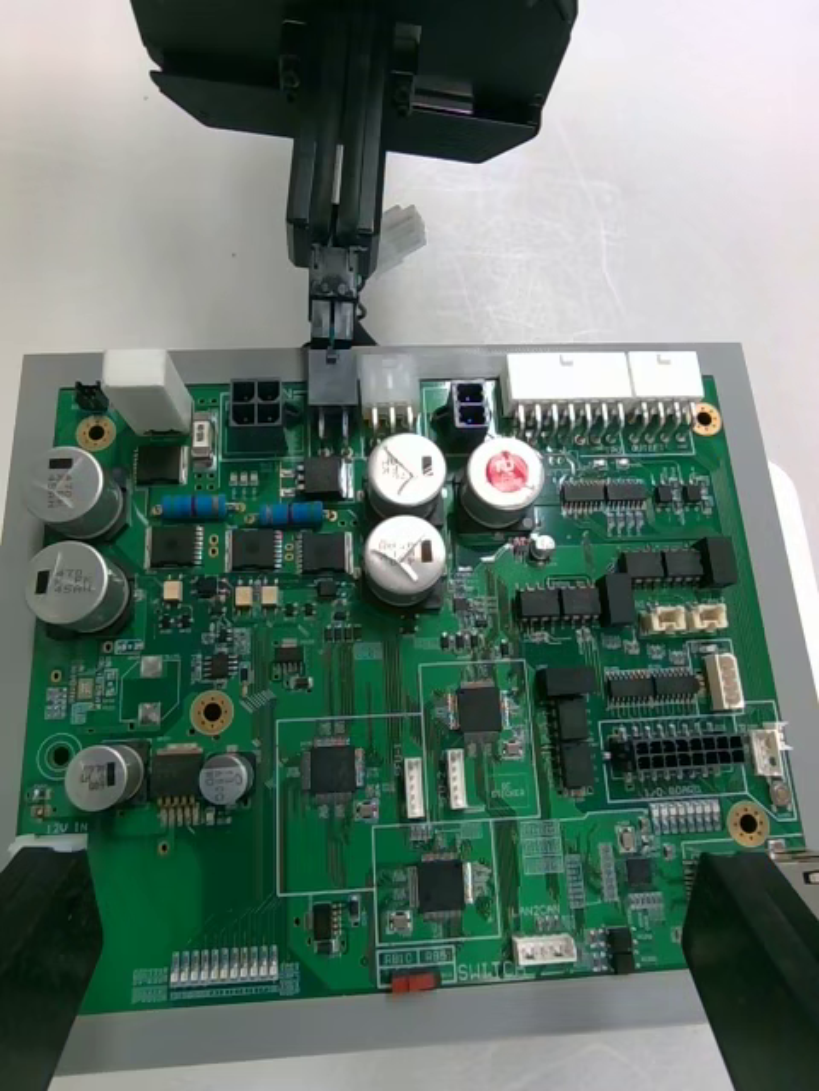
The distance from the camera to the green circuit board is 14.6 cm.
